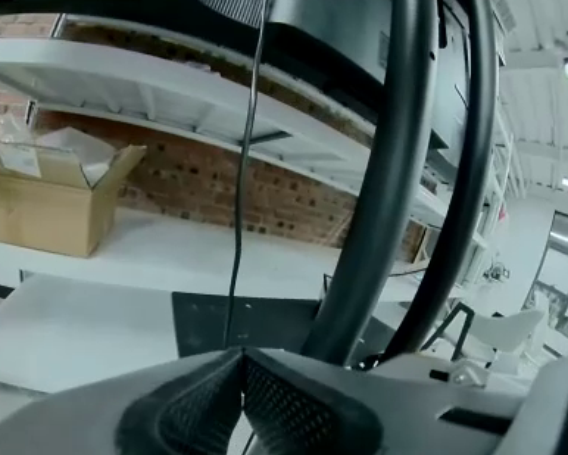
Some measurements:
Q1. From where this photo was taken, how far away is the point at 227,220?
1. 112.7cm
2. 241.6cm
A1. 1.

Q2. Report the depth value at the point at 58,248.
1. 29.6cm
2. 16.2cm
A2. 1.

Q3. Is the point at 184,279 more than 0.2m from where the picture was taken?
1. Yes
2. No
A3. 1.

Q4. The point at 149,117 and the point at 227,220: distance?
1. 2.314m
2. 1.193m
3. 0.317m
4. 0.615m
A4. 4.

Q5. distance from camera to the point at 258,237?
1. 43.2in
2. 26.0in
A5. 1.

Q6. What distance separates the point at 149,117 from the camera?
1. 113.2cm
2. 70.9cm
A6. 2.

